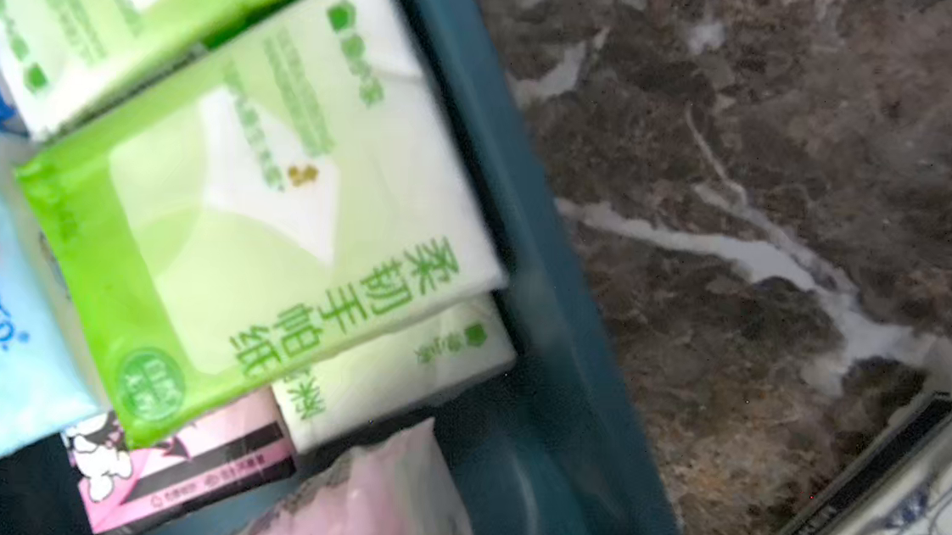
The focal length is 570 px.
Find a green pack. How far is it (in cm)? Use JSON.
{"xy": [258, 210], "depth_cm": 9.4}
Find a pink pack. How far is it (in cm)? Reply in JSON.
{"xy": [230, 451], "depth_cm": 13.0}
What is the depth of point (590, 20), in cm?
14.5
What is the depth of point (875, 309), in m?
0.139
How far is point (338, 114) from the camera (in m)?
0.091
